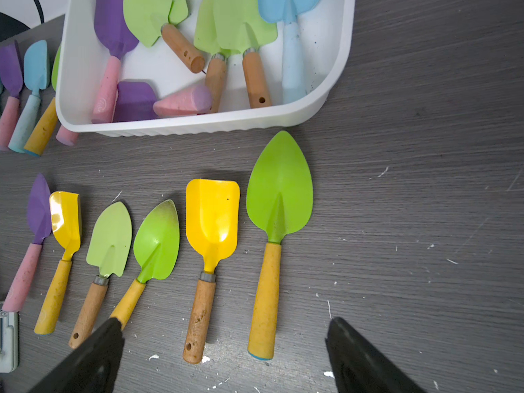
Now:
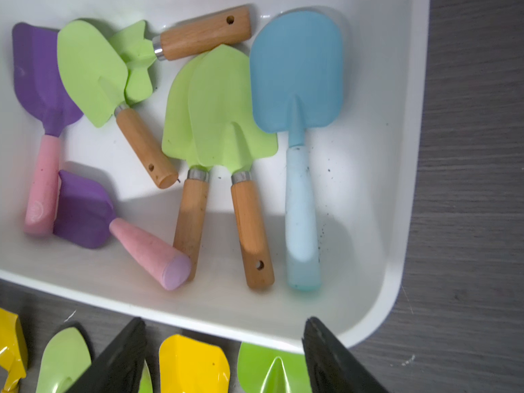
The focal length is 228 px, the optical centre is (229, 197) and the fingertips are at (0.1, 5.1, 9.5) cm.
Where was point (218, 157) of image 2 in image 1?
[233, 43]
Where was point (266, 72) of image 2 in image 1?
out of view
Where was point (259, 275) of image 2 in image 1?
[261, 104]
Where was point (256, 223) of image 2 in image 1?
[260, 77]
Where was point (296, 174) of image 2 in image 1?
[289, 39]
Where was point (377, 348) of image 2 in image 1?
[358, 168]
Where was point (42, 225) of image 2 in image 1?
[104, 115]
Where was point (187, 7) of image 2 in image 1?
out of view
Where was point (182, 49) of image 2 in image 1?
out of view
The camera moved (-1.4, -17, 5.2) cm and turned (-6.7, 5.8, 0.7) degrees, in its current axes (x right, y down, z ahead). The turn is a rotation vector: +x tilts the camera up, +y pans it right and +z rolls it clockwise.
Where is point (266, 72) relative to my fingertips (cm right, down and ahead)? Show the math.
Match in image 1: out of view, so can't triangulate
Estimated depth: about 17.8 cm
Right of the camera: about 2.9 cm
Down from the camera: about -9.2 cm
From the fingertips = (right, down, depth) - fingertips = (2.9, -9.2, 17.8) - (0.1, 5.1, 9.5) = (2.8, -14.3, 8.3) cm
Would the fingertips close on that exact spot? no
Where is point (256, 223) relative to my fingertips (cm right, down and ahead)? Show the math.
Match in image 1: (260, 77)
Lens distortion: small
Without the rotation = (260, 77) rotated by (6.7, -5.8, -0.7) degrees = (236, 42)
Parallax in y = 42 - 223 = -181 px
Pixels from centre = 42 - 197 = -155 px
Depth = (focal length * move down - pixels from centre * move ahead) / parallax = (228 * (-17) - (-155) * 5.2) / (-181) = (-3876 - (-806)) / (-181) = -3070 / (-181) = 17.0 cm
Right of the camera = (x - centre x) * depth / focal length = (256 - 229) * 17.0 / 228 = 2.0 cm
Down from the camera = (y - centre y) * depth / focal length = (223 - 197) * 17.0 / 228 = 1.9 cm
From the fingertips = (right, down, depth) - fingertips = (2.0, 1.9, 17.0) - (0.1, 5.1, 9.5) = (1.9, -3.2, 7.5) cm
Would the fingertips close on that exact spot? no
